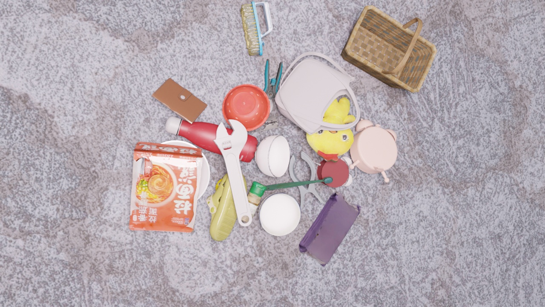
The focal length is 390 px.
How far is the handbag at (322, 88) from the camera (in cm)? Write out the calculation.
Edges: (274, 100), (357, 100)
Actual span ~ 21.7 cm
Apparent span = 357 - 274 = 83 px
Distance = focal length * actual span / apparent span = 390 * 21.7 / 83 = 102.0 cm
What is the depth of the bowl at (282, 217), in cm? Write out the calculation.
Edges: (279, 193), (279, 236)
Actual span ~ 11.9 cm
Apparent span = 236 - 193 = 43 px
Distance = focal length * actual span / apparent span = 390 * 11.9 / 43 = 107.9 cm
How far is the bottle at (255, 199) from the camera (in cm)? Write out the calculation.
Edges: (265, 186), (251, 216)
Actual span ~ 9.1 cm
Apparent span = sqrt((265 - 251)**2 + (216 - 186)**2) = 33 px
Distance = focal length * actual span / apparent span = 390 * 9.1 / 33 = 107.5 cm
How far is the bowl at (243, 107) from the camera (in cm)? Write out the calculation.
Edges: (222, 107), (270, 107)
Actual span ~ 12.7 cm
Apparent span = 270 - 222 = 48 px
Distance = focal length * actual span / apparent span = 390 * 12.7 / 48 = 103.2 cm
